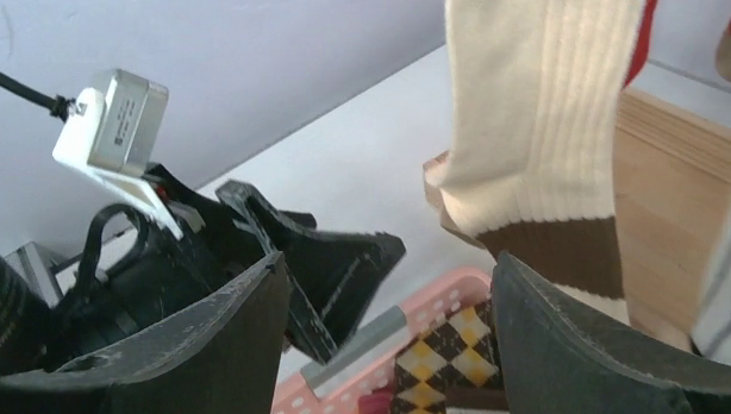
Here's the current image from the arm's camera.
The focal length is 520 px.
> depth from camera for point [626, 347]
Point [626, 347] has a depth from the camera of 3.1 inches.
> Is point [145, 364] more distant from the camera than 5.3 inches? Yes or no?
no
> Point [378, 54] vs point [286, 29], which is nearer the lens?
Weighing point [378, 54] against point [286, 29] for camera distance, the nearer is point [286, 29].
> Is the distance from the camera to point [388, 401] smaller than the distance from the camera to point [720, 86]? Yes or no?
yes
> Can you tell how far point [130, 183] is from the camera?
The distance from the camera to point [130, 183] is 9.2 inches.
